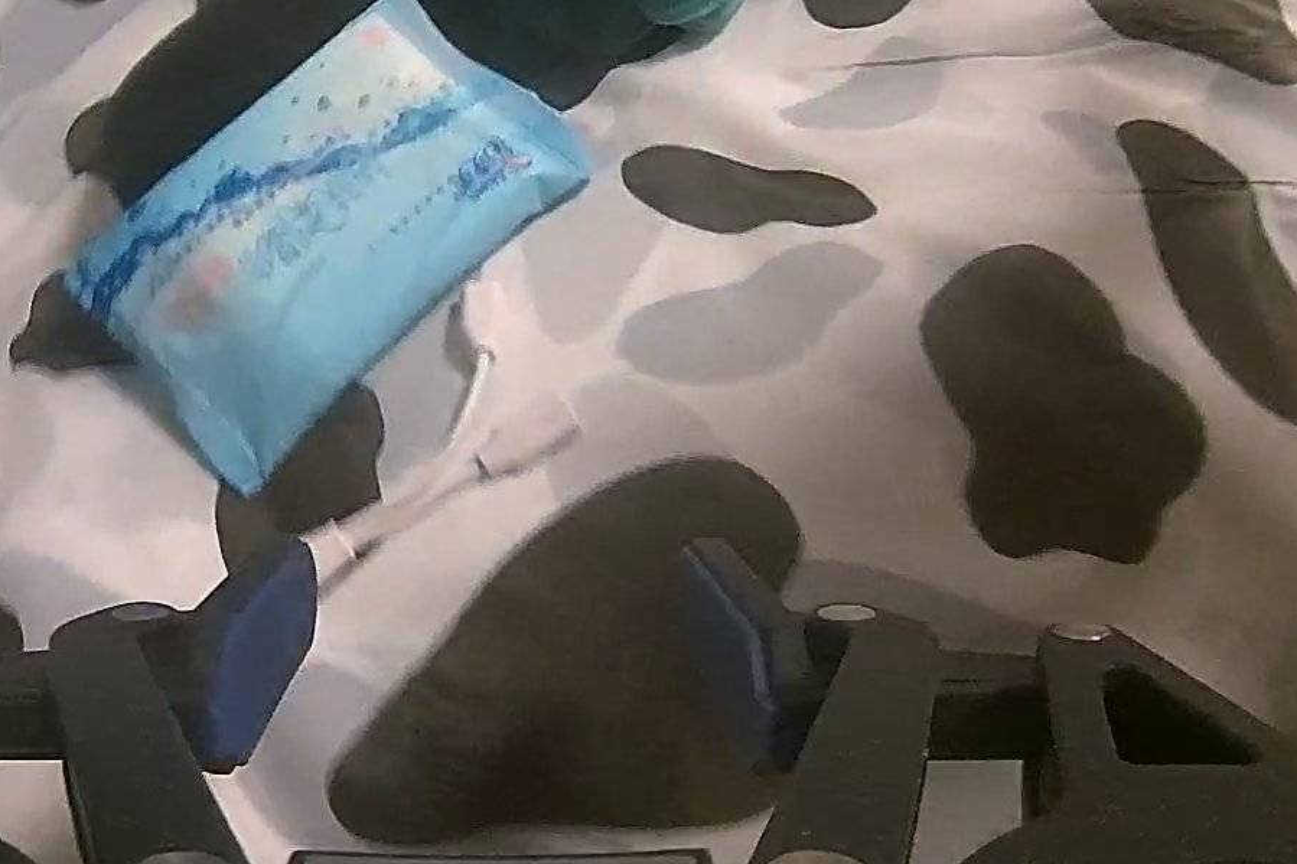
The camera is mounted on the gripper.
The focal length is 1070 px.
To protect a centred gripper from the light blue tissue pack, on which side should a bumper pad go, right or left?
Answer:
left
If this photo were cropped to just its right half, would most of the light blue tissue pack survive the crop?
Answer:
no
